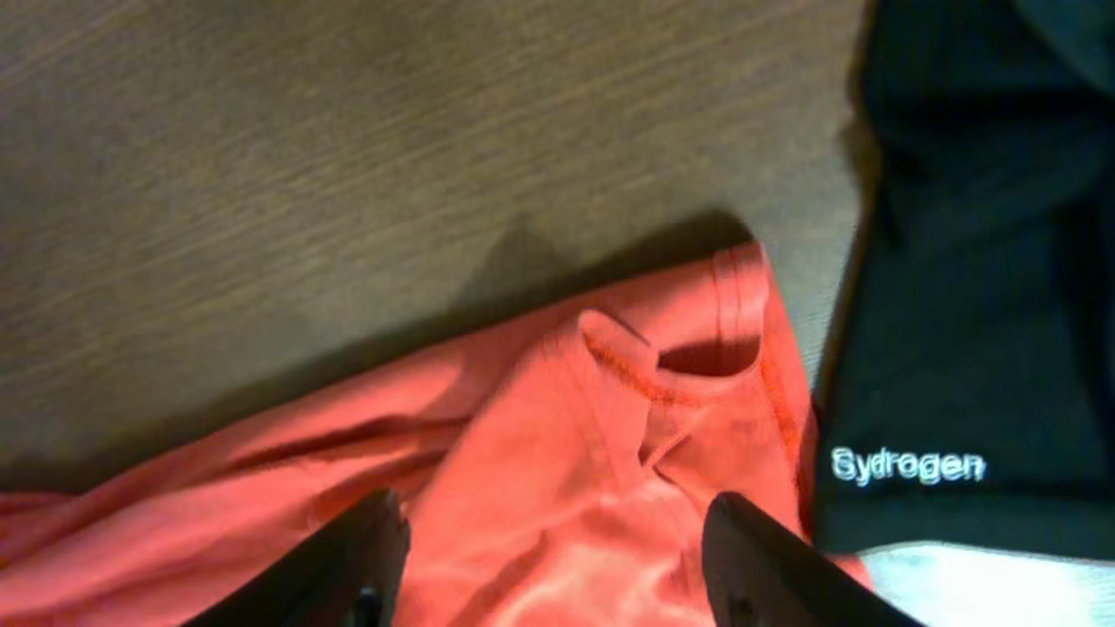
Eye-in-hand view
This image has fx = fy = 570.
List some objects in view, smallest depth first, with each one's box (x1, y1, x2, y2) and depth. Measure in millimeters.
1. black cloth: [815, 0, 1115, 559]; 179 mm
2. red cloth: [0, 246, 810, 625]; 184 mm

